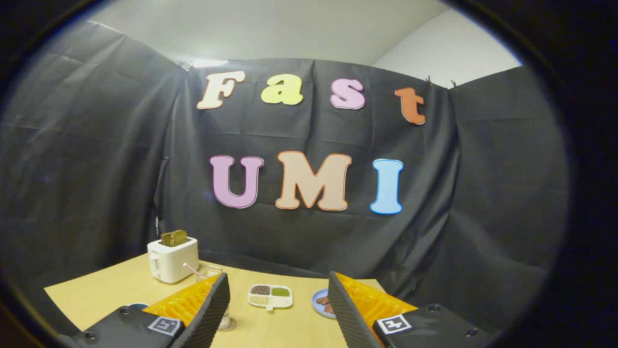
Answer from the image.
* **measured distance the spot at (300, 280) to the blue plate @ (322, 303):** 20.8 centimeters
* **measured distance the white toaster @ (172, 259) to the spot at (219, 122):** 84.3 centimeters
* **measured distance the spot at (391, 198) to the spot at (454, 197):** 36.9 centimeters
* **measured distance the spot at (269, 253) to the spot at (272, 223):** 18.5 centimeters
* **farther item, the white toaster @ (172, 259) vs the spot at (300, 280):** the spot at (300, 280)
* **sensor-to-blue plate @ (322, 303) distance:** 52.5 centimeters
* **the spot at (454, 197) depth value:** 81.5 centimeters
